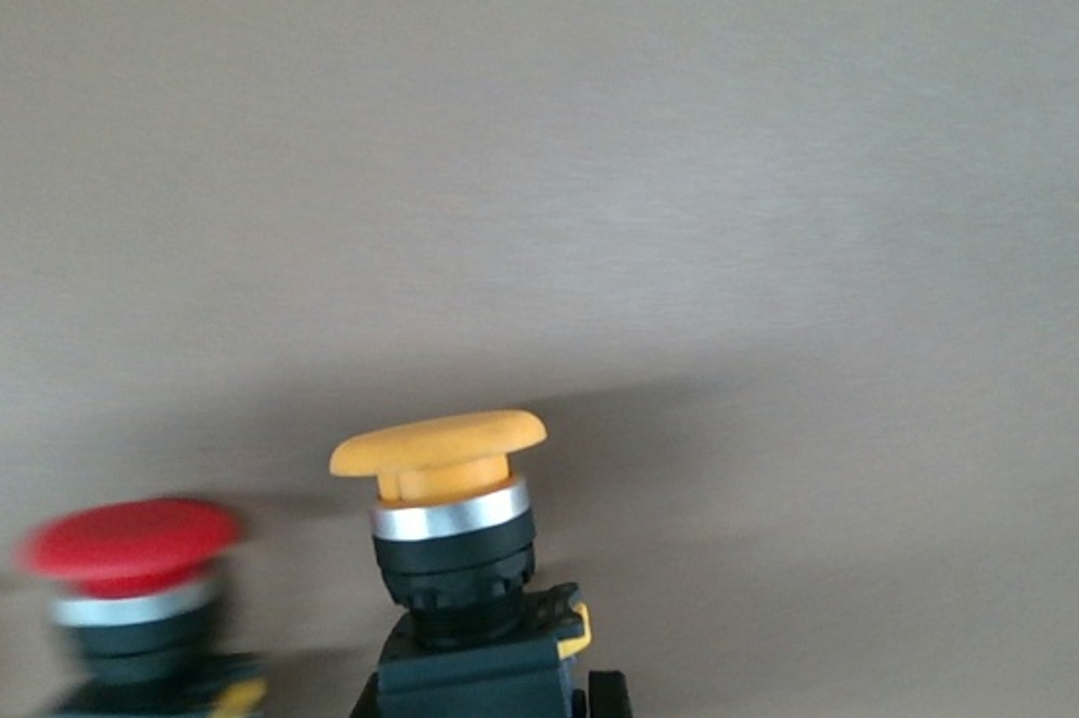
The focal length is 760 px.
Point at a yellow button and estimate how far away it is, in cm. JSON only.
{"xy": [448, 460], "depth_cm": 13.2}
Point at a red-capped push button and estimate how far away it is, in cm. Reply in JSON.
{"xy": [142, 548], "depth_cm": 15.4}
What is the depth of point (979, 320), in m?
0.17
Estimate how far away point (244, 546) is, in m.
0.18
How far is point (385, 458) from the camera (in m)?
0.13
